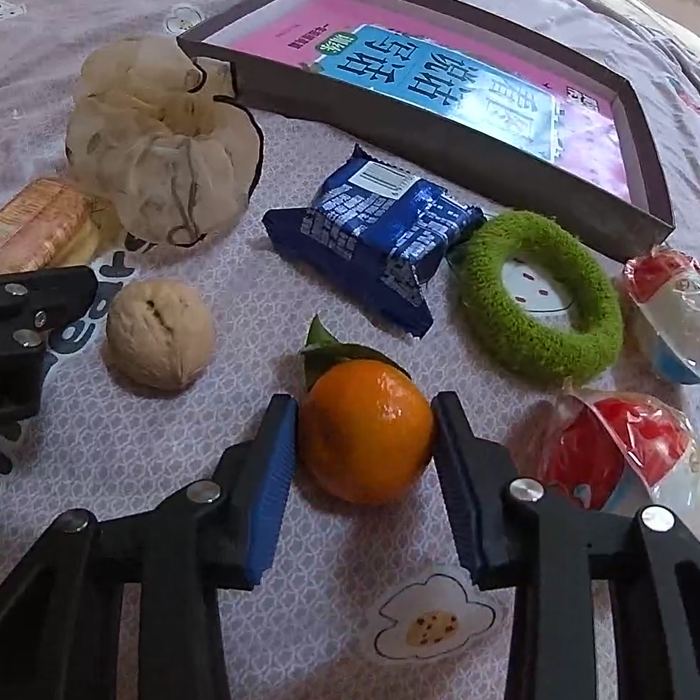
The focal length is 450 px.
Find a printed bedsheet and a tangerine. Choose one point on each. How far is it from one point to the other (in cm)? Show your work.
Printed bedsheet: pixel (480, 664), depth ≈ 9.1 cm
Tangerine: pixel (366, 441), depth ≈ 9.9 cm
Difference across the image ≈ 7.8 cm
Depth difference = 9.9 - 9.1 = 0.8 cm
Straight-line distance = √(difference across the image² + depth difference²) = √(7.8² + 0.8²) = 7.8 cm
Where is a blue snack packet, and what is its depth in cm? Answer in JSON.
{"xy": [375, 237], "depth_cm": 14.5}
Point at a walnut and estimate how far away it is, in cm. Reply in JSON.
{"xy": [159, 333], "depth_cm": 11.0}
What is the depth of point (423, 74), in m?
0.286
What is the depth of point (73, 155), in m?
0.138
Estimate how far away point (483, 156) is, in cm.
21.0
